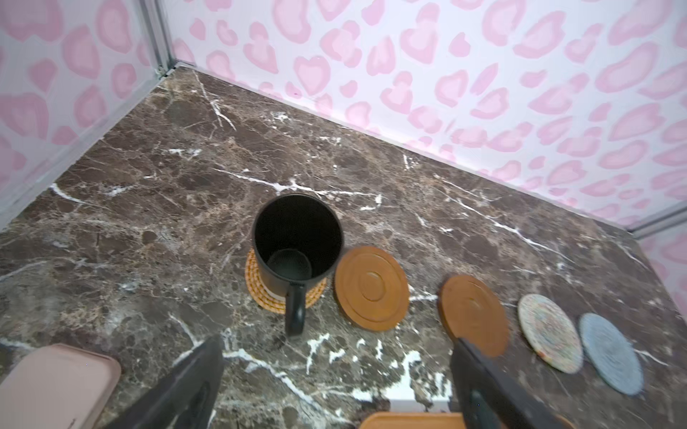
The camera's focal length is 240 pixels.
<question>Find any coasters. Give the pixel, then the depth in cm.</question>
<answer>column 371, row 288, 33.0 centimeters</answer>
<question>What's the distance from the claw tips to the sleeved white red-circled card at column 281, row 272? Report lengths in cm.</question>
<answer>The camera can't see the sleeved white red-circled card from here.</answer>
